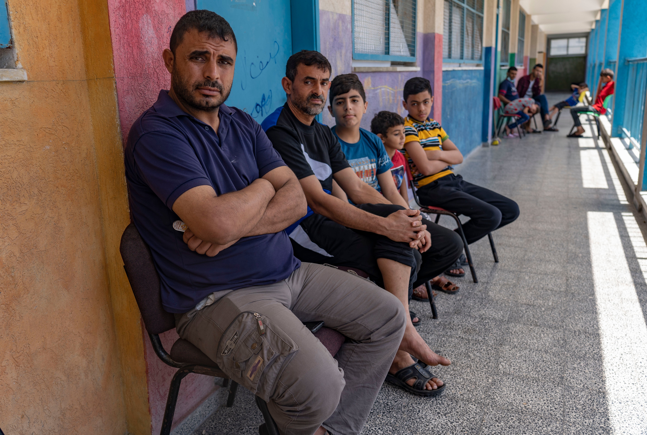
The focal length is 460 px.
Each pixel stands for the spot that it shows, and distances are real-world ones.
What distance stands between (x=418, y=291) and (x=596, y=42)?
2154cm

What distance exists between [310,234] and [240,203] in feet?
2.57

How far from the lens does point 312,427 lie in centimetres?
138

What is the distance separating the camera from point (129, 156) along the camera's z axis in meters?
1.51

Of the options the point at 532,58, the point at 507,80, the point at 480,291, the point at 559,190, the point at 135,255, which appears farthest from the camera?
the point at 532,58

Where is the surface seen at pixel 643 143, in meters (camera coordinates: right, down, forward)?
(3.31, -0.76, 4.81)

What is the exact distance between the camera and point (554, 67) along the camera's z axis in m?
29.9

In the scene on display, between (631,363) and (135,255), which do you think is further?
(631,363)

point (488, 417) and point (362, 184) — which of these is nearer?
point (488, 417)

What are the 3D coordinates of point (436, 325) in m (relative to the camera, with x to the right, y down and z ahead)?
(0.65, 0.62, 2.67)

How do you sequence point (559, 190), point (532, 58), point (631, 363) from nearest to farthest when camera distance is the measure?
point (631, 363) < point (559, 190) < point (532, 58)

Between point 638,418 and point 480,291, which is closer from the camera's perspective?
point 638,418

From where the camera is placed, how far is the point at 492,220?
312cm

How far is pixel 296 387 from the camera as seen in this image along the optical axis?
1321mm

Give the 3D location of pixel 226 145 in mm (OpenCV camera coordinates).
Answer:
(-346, -258, 1656)

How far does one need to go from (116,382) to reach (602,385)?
207 centimetres

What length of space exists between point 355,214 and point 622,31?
27.0 ft

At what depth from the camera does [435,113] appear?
5.21 metres

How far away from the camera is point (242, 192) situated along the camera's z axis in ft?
5.05

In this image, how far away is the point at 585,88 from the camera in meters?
11.7

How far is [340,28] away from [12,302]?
271 centimetres

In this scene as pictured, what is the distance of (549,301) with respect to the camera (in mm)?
2904

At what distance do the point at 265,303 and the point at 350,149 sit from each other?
140 centimetres
